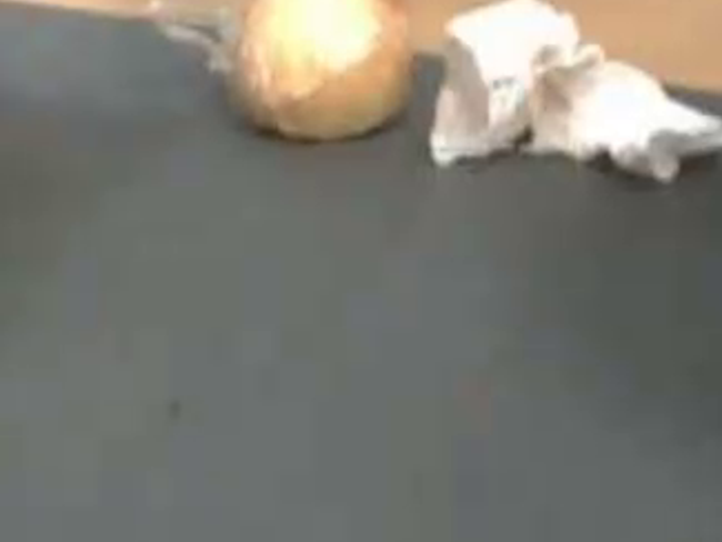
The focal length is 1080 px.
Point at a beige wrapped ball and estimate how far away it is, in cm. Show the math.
Position in the image: (314, 47)
Edge pixels: (238, 17), (409, 80)
Apparent span = sqrt((409 - 238)**2 + (80 - 17)**2) = 182 px
Real span ~ 7.7 cm
Distance from the camera = focal length * real span / apparent span = 1080 * 7.7 / 182 = 45.7 cm
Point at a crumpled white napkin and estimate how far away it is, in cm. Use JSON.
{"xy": [567, 94], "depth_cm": 43.8}
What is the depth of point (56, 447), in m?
0.29
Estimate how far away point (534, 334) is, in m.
0.34
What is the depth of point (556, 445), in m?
0.29
